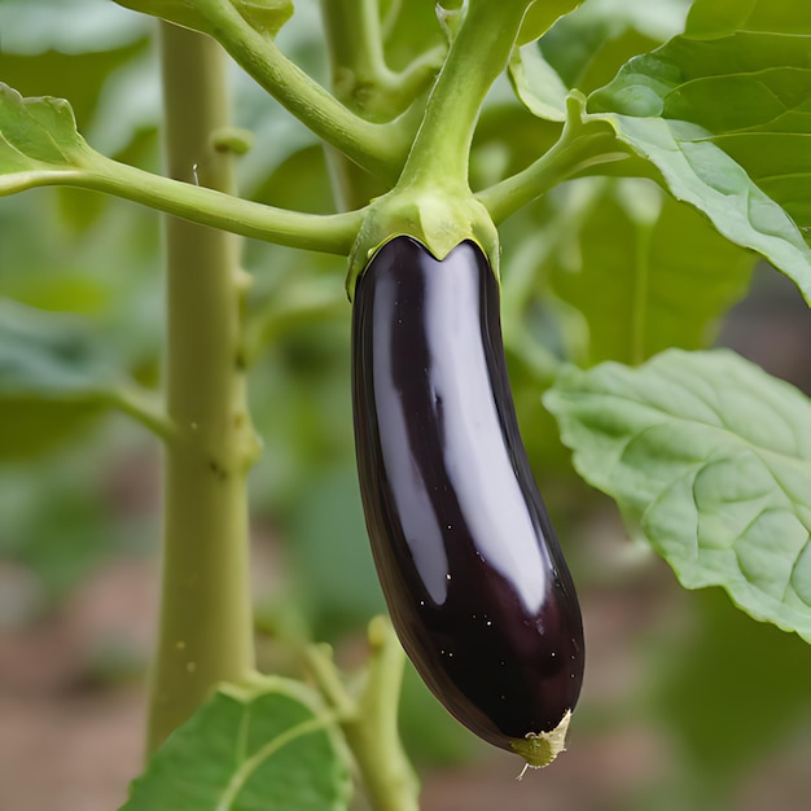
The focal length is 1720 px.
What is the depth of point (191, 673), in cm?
61.9
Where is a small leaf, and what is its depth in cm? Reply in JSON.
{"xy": [538, 83], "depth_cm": 53.9}
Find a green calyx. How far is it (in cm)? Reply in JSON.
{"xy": [424, 226], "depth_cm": 44.3}
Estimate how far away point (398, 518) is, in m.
0.424
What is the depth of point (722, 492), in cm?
55.8
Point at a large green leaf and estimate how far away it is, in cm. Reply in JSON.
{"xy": [249, 755], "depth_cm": 60.0}
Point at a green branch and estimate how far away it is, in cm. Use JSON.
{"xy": [200, 412], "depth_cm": 61.0}
